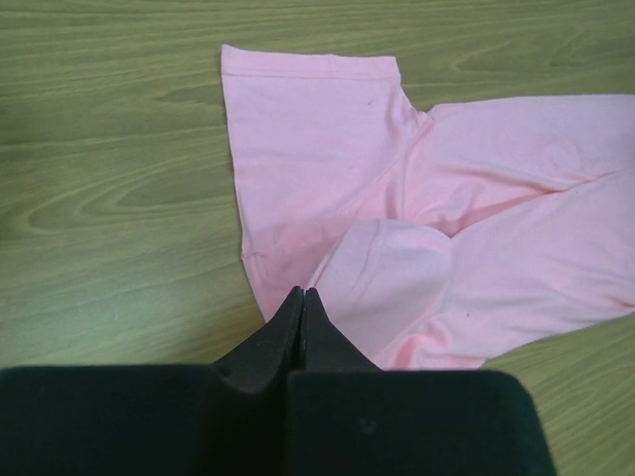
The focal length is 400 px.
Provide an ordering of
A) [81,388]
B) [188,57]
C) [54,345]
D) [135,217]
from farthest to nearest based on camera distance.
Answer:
[188,57], [135,217], [54,345], [81,388]

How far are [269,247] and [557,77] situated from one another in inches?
15.87

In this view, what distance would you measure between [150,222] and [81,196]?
5.0cm

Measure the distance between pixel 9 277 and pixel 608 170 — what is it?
1.917 ft

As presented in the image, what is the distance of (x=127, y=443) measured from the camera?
0.098ft

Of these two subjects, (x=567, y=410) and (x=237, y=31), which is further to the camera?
(x=567, y=410)

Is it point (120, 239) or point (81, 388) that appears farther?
point (120, 239)

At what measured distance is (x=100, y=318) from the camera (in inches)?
10.83

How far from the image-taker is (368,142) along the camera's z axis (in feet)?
1.20

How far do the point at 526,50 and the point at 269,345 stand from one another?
0.51 m

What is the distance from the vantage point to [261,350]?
0.09 m

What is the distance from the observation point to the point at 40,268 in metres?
0.27

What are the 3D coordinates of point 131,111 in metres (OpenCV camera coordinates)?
(-0.143, -0.097, 0.310)

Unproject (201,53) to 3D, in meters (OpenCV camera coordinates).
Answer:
(-0.097, -0.153, 0.337)

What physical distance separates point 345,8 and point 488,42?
0.17 meters

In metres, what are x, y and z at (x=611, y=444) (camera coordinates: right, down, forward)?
(0.291, 0.205, 0.387)

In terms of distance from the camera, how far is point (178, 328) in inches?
11.38

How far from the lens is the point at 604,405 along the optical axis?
0.39 metres

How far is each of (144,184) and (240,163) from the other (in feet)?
0.24

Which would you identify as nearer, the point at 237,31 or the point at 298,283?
the point at 298,283

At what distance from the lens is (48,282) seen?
270 mm

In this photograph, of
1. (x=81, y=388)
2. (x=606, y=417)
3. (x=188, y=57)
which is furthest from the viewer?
(x=606, y=417)

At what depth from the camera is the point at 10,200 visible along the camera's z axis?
27.3 centimetres
